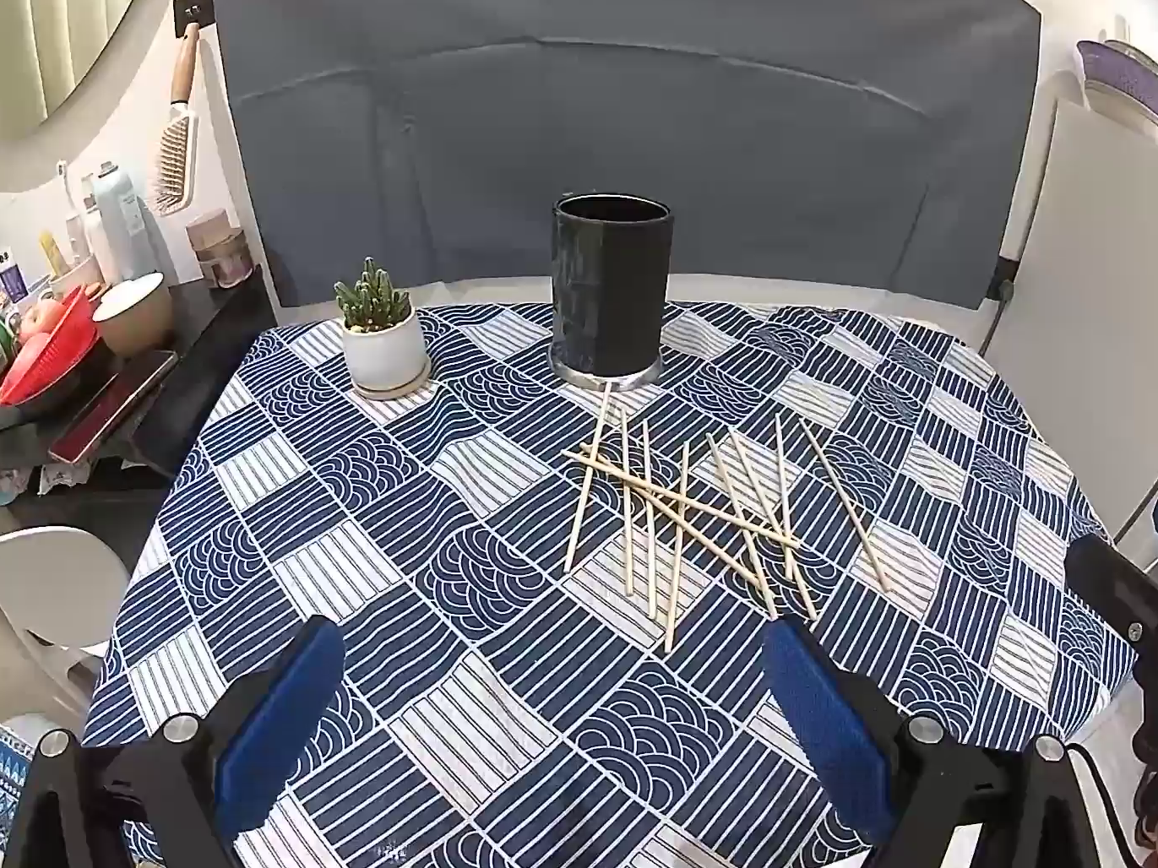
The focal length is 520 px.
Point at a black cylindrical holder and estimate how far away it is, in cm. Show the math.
Position in the image: (610, 290)
Opposite edges: (552, 289), (665, 293)
Span in the image = √((665 - 552)² + (293 - 289)²) = 113 px
Physical span ≈ 9.9 cm
Depth = focal length × physical span / span in the image = 520 × 9.9 / 113 = 45.6 cm
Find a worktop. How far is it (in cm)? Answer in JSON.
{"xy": [350, 533], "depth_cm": 36.1}
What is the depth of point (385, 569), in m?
0.341
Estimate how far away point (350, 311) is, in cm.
42.0
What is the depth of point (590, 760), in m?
0.251
